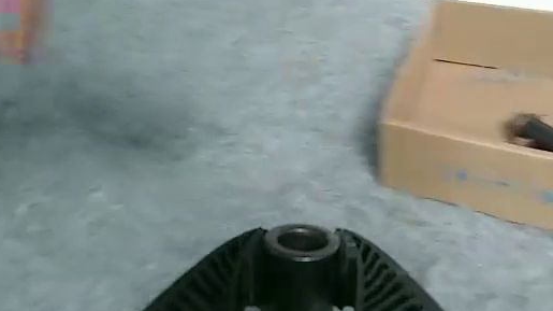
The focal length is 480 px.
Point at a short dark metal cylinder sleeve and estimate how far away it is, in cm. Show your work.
Position in the image: (299, 258)
Edge pixels: (261, 303), (333, 307)
Size in the image = sqrt((333 - 261)**2 + (307 - 303)**2) = 72 px
Physical size ~ 1.7 cm
Distance = focal length * physical size / size in the image = 480 * 1.7 / 72 = 11.3 cm
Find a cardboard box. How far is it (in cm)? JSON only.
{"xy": [482, 65], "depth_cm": 36.8}
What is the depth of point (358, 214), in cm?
26.9
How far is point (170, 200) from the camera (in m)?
0.284
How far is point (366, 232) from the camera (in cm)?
25.9
